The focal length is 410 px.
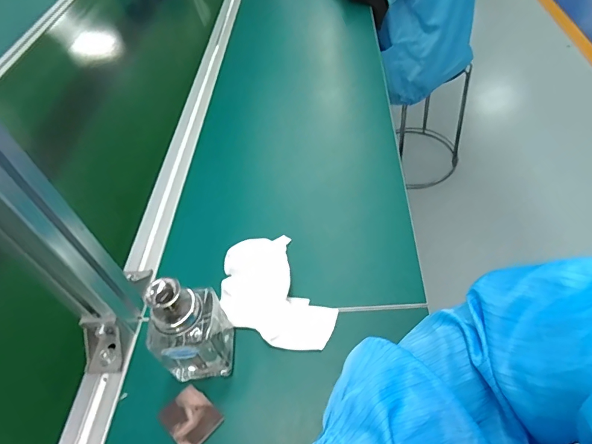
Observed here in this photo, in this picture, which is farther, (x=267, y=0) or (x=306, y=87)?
(x=306, y=87)

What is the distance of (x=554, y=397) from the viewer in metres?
0.231

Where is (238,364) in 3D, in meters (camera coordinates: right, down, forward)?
(-0.053, 0.136, 0.395)

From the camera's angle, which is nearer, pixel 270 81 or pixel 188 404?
pixel 188 404

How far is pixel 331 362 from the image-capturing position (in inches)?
15.32

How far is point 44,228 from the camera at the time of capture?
1.056ft

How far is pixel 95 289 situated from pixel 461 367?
0.318m

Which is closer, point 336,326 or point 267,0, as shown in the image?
point 336,326

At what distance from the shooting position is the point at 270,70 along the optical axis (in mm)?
1232

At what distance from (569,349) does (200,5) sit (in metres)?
2.244

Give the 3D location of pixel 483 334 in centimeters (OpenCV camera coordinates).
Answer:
(14.0, 8.4, 29.7)

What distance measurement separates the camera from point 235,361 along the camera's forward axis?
39.7 centimetres

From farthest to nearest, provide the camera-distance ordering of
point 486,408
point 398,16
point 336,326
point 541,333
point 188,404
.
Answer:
point 398,16 > point 336,326 > point 188,404 > point 486,408 > point 541,333

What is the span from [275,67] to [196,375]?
3.370 ft

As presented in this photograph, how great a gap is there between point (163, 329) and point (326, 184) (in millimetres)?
1149

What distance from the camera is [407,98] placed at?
1.159m

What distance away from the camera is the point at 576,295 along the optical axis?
0.258 m

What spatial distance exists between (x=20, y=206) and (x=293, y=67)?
1.054 metres

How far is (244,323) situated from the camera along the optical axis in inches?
16.47

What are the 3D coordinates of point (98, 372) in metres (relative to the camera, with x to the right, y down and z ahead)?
(-0.189, 0.145, 0.411)

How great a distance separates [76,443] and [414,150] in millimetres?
1437

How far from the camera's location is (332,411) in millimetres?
329

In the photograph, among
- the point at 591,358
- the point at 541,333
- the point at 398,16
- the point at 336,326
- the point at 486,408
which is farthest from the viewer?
the point at 398,16
